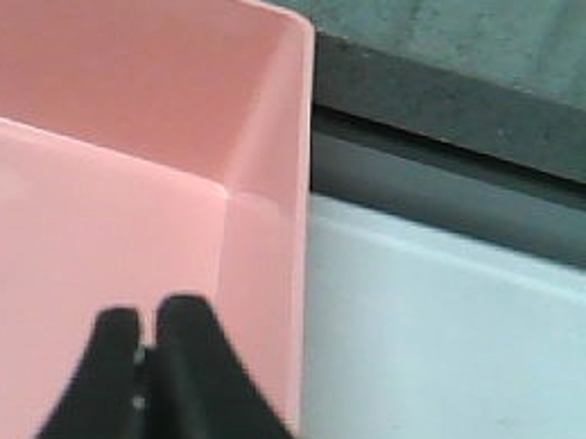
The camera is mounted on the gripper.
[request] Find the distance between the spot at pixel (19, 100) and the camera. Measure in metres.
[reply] About 0.532 metres from the camera.
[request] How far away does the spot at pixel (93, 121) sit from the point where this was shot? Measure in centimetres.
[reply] 53.9 centimetres or so.
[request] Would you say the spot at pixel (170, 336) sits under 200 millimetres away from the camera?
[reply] Yes
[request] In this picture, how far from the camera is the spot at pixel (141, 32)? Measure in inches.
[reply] About 20.0 inches from the camera.
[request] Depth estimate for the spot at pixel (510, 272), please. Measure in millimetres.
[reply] Around 593 millimetres.
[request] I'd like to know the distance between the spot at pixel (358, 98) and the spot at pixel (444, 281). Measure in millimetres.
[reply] I'd say 100 millimetres.
